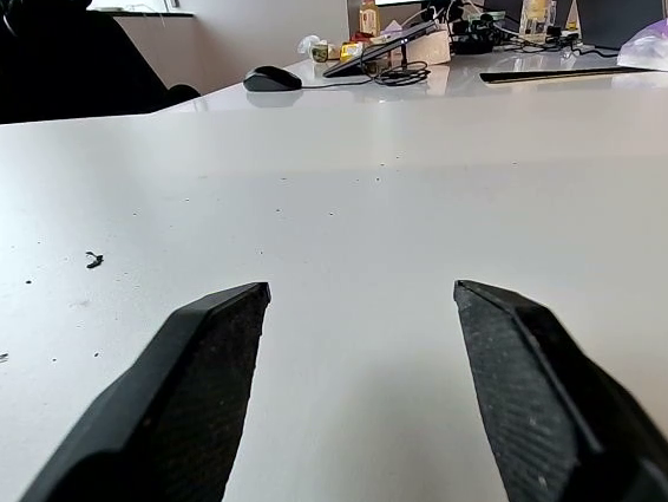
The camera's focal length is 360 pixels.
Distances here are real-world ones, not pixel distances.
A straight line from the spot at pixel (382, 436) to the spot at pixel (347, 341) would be 36 millimetres long.
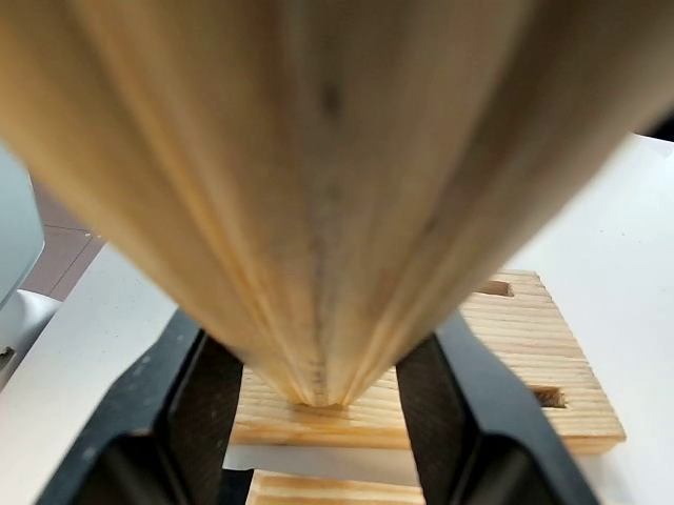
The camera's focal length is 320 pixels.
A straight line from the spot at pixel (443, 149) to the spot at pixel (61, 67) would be 40 millimetres long.
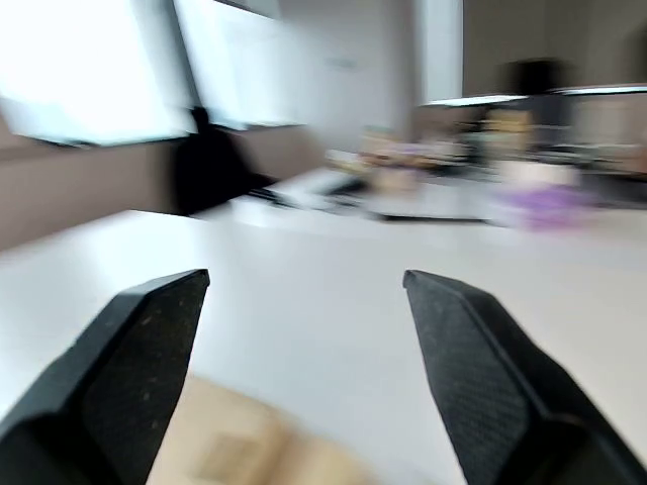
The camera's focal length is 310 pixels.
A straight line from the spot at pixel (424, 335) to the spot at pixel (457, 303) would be 22 millimetres long.
